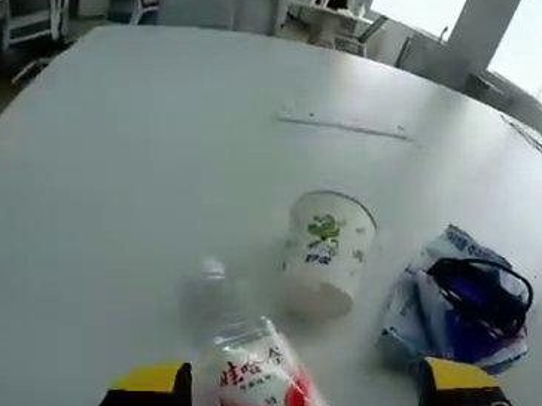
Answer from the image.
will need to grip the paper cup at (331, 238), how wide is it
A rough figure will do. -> 5 cm
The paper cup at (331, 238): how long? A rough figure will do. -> 9 cm
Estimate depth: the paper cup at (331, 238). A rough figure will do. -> 22 cm
